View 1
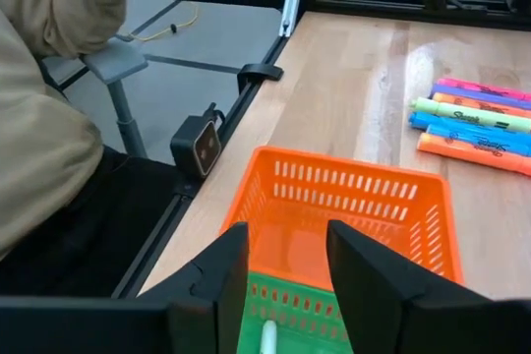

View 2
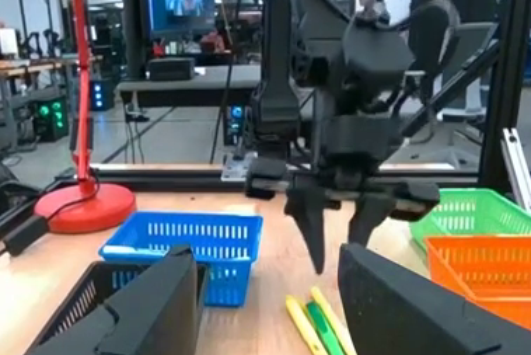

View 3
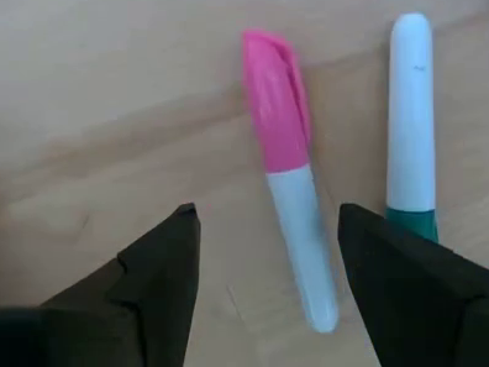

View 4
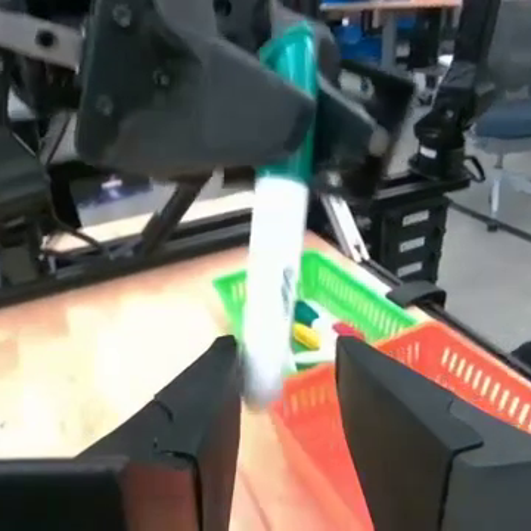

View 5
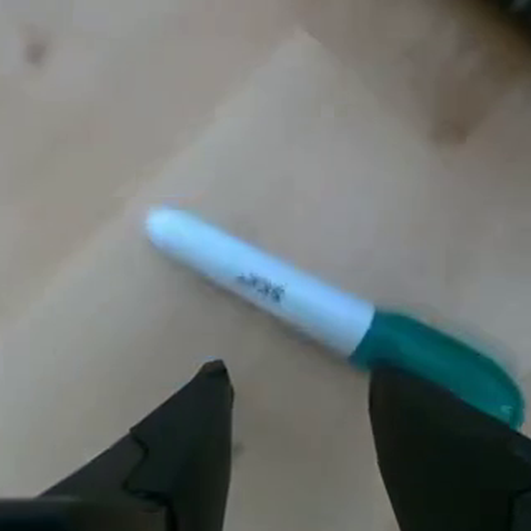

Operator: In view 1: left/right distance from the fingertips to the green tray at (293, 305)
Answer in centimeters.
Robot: 1.5 right
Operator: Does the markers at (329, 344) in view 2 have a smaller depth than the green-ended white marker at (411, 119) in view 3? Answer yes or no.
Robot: no
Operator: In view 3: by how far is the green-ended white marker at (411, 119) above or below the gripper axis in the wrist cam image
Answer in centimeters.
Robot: 2.5 up
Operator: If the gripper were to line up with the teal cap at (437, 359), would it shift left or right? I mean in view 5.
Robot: right
